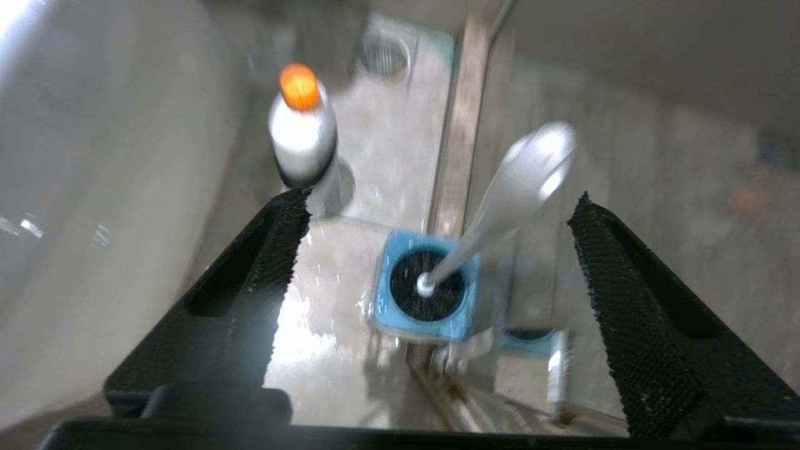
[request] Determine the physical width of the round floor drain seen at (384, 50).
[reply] 0.085 metres or so.
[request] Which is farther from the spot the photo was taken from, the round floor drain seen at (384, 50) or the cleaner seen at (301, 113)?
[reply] The round floor drain sits farther back.
